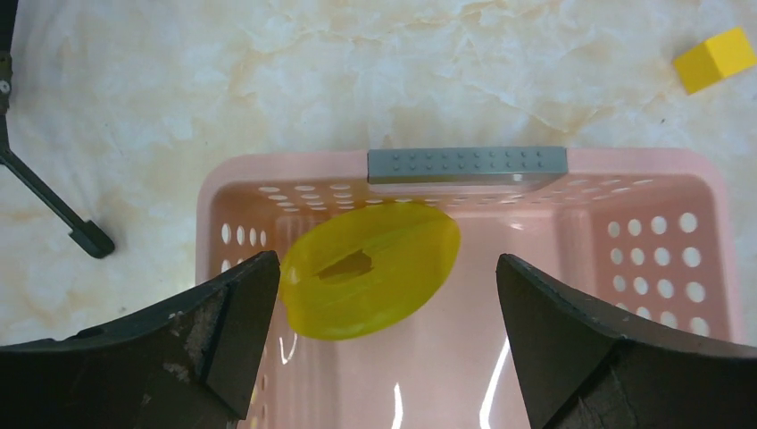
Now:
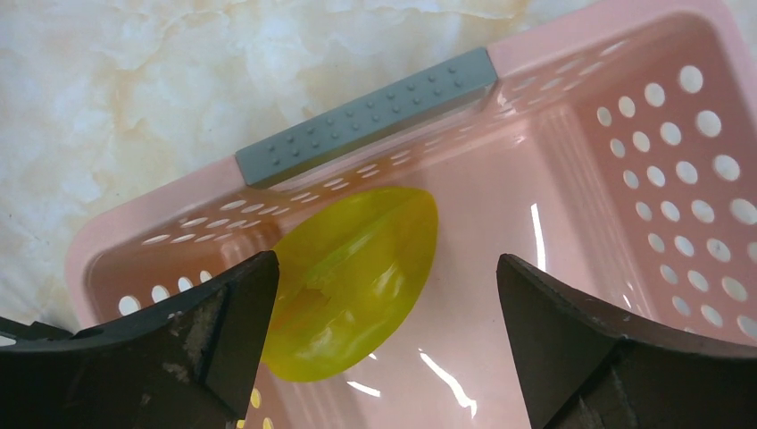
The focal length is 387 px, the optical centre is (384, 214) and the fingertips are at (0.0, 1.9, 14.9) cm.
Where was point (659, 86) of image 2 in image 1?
[664, 220]
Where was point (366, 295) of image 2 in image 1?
[394, 279]
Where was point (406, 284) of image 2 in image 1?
[420, 286]
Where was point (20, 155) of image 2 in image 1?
[139, 80]
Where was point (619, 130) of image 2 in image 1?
[623, 243]
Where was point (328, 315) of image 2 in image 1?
[365, 281]
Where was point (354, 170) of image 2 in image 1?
[424, 197]
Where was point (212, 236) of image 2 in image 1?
[289, 205]
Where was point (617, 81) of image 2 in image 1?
[633, 206]
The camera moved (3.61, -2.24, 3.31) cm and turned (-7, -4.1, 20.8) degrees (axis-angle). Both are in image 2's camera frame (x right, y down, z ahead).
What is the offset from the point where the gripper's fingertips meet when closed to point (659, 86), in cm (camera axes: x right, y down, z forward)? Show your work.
Match in image 1: (664, 220)
Lens distortion: small
Without the rotation = (664, 220) rotated by (7, 4.1, -20.8) degrees = (688, 59)
Parallax in x = 688 − 659 = 29 px
Pixels from centre = 688 − 384 = 304 px
Depth = (focal length × move right − pixels from centre × move ahead) ÷ parallax = (387 × 3.61 − 304 × 3.31) ÷ 29 = (1397.07 − 1006.24) ÷ 29 = 390.83 ÷ 29 = 13.5 cm
Right of the camera = (x − centre x) × depth ÷ focal length = (659 − 384) × 13.5 ÷ 387 = 9.6 cm
Down from the camera = (y − centre y) × depth ÷ focal length = (86 − 214) × 13.5 ÷ 387 = -4.5 cm
Offset = (right, down, depth) − fingertips = (9.6, -4.5, 13.5) − (0.0, 1.9, 14.9) = (9.6, -6.4, -1.4) cm
Would closing now pinch that exact spot? no
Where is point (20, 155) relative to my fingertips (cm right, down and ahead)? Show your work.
Match in image 1: (139, 80)
Lens distortion: small
Without the rotation = (139, 80) rotated by (7, 4.1, -20.8) degrees = (129, 125)
Parallax in x = 129 − 20 = 109 px
Pixels from centre = 129 − 384 = -255 px
Depth = (focal length × move right − pixels from centre × move ahead) ÷ parallax = (387 × 3.61 − (-255) × 3.31) ÷ 109 = (1397.07 − (-844.05)) ÷ 109 = 2241.12 ÷ 109 = 20.6 cm
Right of the camera ≈ -19.6 cm
Down from the camera ≈ -3.2 cm
Offset = (right, down, depth) − fingertips = (-19.6, -3.2, 20.6) − (0.0, 1.9, 14.9) = (-19.6, -5.1, 5.7) cm
Would closing now pinch that exact spot? no
